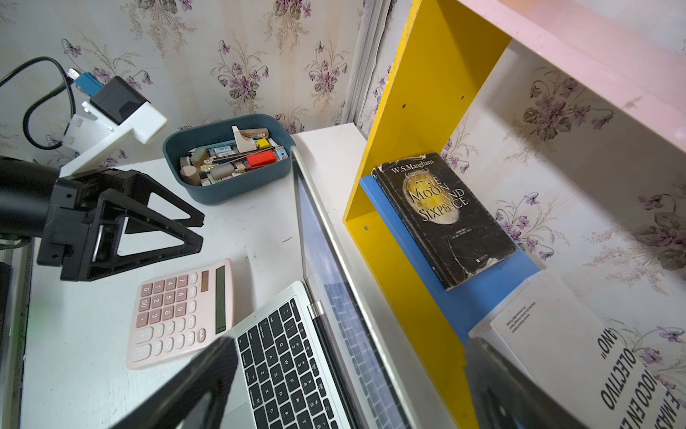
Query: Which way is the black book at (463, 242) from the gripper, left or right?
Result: right
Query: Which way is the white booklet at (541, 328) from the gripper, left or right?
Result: right
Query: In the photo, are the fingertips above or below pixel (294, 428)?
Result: above
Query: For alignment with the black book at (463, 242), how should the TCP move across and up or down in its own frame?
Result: right 178 millimeters, then down 113 millimeters
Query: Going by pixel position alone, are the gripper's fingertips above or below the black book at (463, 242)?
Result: below
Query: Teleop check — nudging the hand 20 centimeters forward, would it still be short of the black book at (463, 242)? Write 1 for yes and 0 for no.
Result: 1
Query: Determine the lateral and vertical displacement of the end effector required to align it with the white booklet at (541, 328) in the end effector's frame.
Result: right 235 millimeters, then down 156 millimeters
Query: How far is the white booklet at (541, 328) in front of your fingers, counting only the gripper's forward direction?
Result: 140 millimeters
